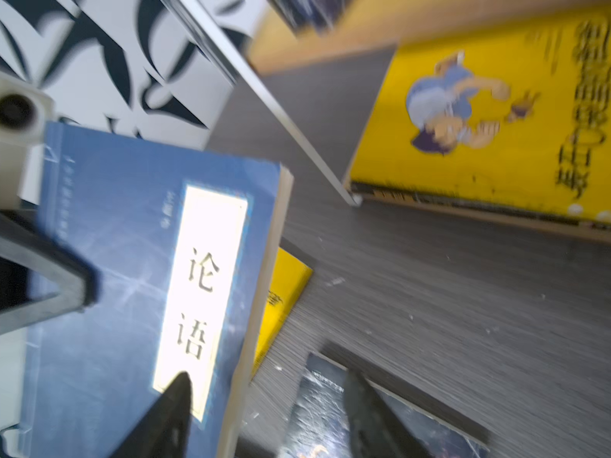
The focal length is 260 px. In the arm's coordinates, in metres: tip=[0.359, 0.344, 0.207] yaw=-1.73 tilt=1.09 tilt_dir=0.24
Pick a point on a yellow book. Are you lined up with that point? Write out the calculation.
Yellow book: at (513, 120)
Going straight down, the gripper lands at: (394, 381)
Error right in the picture: about 0.137 m
Error up in the picture: about 0.164 m
Picture right, in the arm's axes = (cos(yaw), sin(yaw)) = (cos(-1.73), sin(-1.73)) = (-0.159, -0.987)
Picture up, in the arm's axes = (-sin(yaw), cos(yaw)) = (0.987, -0.159)
Move = error right * picture right + error up * picture up = 0.137 * (-0.159, -0.987) + 0.164 * (0.987, -0.159) = (0.140, -0.161) m
Target = tip + move = (0.359, 0.344) + (0.140, -0.161) = (0.499, 0.183) m
Length of the move = sqrt(0.140^2 + (-0.161)^2) = 0.213 m
Lined up (within 0.02 m)? 0.213 >= 0.02, so no
